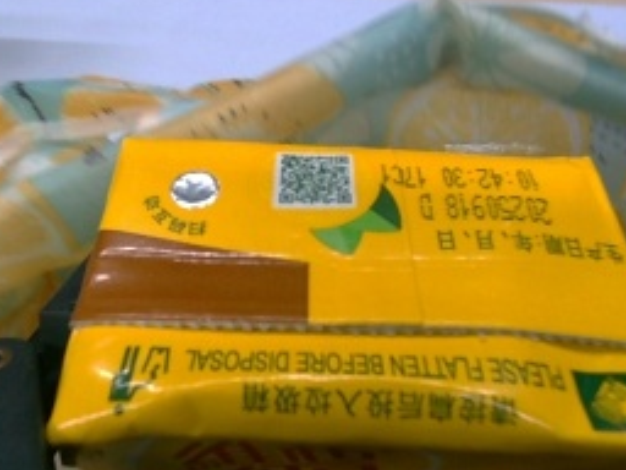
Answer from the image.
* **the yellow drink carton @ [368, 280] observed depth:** 7.2cm.
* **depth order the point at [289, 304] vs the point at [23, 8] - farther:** The point at [23, 8].
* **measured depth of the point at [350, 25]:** 30.5cm.
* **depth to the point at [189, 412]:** 6.2cm.
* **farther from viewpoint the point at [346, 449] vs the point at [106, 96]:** The point at [106, 96].
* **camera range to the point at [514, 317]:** 7.1cm.
